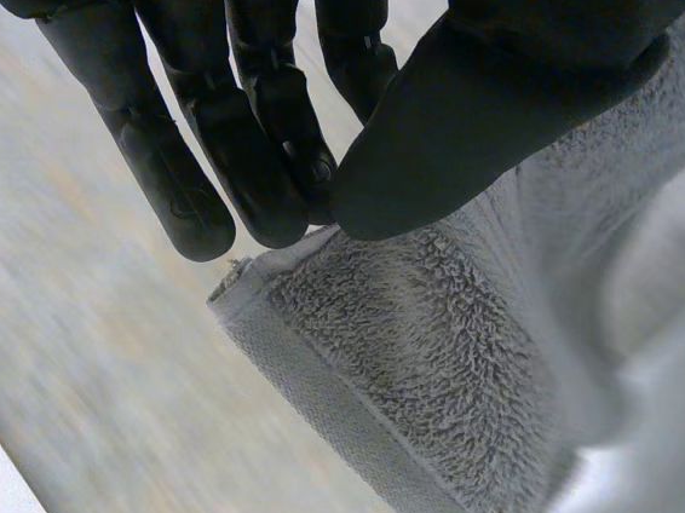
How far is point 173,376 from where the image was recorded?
544 millimetres

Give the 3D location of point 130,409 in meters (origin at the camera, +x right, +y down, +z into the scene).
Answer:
(-0.244, 0.176, 0.537)

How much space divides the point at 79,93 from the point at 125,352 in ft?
1.093

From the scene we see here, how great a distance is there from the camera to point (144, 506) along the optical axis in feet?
1.710

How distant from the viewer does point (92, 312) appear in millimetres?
552

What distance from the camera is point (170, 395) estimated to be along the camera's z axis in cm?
54.1

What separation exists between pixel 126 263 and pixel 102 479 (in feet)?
0.808

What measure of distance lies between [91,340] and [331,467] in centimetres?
31.4

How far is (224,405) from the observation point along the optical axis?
542 millimetres

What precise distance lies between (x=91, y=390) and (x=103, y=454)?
0.240 ft

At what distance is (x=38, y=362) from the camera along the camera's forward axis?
541 millimetres

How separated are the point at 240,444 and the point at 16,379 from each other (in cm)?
27.1

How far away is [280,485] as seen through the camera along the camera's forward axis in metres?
0.530

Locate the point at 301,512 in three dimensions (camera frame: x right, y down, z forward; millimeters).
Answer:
(-45, 285, 526)

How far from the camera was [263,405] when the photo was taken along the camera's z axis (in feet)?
1.782

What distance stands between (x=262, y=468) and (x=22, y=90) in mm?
555

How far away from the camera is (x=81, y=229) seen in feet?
1.855

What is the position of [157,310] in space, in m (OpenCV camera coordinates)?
(-0.218, 0.064, 0.555)
